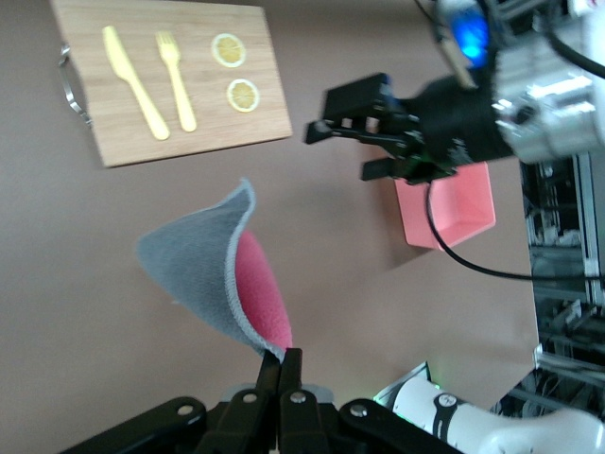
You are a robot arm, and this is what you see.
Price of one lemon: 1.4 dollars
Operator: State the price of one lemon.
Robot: One lemon costs 1.4 dollars.
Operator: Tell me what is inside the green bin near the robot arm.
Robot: The bin is pink, not green.
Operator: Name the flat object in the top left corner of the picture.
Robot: It is a wooden cutting board with a metal handle.
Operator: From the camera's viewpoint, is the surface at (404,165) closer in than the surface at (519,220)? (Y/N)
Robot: Y.
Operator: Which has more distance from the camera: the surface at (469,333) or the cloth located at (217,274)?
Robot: surface at (469,333)
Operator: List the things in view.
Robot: Cutting board, yellow knife and fork, lemon slices, grey and pink cloth, pink bin, robot arms, cables
